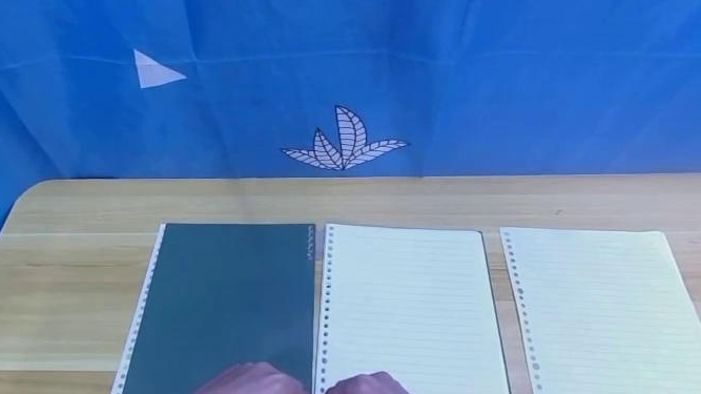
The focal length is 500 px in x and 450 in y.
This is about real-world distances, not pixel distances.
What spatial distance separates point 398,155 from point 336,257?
6.25 inches

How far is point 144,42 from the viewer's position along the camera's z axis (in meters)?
0.435

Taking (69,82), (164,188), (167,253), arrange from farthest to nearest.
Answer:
(164,188) > (167,253) > (69,82)

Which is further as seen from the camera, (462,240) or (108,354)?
(462,240)

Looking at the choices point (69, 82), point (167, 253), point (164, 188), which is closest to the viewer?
point (69, 82)

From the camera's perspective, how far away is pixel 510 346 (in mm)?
533

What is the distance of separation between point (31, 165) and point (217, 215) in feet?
0.819

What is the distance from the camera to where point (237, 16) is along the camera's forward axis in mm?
414

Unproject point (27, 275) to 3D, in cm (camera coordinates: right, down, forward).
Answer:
(-37.5, 10.2, 55.5)

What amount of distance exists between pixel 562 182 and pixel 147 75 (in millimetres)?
519

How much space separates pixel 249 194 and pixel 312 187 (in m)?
0.081

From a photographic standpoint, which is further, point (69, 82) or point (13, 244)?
point (13, 244)

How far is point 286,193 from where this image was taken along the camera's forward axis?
0.632m

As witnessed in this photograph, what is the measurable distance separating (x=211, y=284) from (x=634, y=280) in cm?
45.8

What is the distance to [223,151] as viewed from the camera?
587 millimetres

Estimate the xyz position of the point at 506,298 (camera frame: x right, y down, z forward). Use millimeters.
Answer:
(165, 118, 562)

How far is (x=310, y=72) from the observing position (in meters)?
0.488

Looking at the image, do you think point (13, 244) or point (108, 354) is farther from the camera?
point (13, 244)

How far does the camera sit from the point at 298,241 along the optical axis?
1.929 feet

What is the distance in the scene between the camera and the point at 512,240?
60.2 cm

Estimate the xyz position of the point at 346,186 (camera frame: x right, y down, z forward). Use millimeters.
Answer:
(-6, -15, 642)

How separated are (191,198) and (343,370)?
0.293m

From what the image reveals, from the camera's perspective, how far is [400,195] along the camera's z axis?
63.4 centimetres
